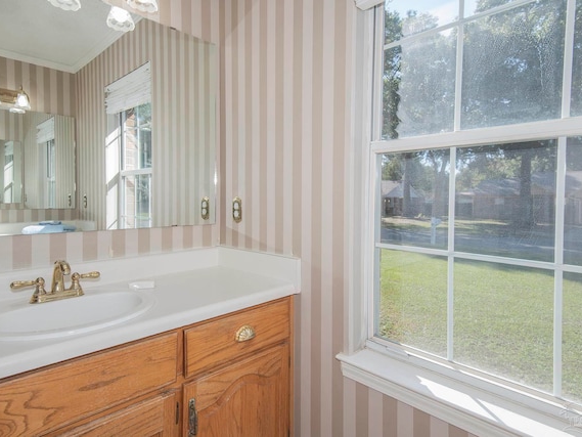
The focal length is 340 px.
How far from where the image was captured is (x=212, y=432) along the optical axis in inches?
43.8

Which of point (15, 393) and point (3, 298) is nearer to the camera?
point (15, 393)

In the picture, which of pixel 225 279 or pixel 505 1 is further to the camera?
pixel 225 279

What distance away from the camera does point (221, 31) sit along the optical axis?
67.4 inches

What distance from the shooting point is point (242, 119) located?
1.63m

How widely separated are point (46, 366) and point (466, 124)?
4.28 ft

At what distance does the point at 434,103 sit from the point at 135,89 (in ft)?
4.11

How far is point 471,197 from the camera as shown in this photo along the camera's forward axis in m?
1.02

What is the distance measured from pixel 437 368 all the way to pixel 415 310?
0.62 ft

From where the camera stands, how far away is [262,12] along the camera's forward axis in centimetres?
151

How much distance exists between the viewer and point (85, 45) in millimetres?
1334

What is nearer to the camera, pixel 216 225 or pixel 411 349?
pixel 411 349

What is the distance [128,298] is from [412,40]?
135 centimetres

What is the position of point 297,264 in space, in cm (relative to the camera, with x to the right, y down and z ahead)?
(3, 19, 140)

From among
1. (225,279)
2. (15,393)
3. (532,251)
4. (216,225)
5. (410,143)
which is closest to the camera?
(15,393)

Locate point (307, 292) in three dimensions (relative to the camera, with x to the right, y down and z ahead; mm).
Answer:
(67, 303, 1382)

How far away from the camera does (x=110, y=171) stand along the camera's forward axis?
4.72 feet

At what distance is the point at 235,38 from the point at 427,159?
1124 millimetres

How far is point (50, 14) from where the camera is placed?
4.08 feet

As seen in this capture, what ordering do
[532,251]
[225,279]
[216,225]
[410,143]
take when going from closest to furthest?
[532,251]
[410,143]
[225,279]
[216,225]

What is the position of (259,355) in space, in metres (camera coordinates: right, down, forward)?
(-0.12, 0.51, 1.26)

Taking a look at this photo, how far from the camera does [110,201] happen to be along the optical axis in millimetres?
1418

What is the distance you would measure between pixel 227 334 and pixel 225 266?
59 centimetres
